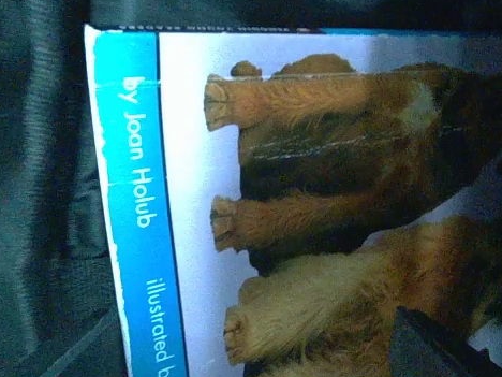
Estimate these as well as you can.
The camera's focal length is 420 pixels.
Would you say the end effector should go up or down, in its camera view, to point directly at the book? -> Head up to aim at the book.
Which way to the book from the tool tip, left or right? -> Left for the book.
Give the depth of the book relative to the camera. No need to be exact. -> I'd say 3 inches.
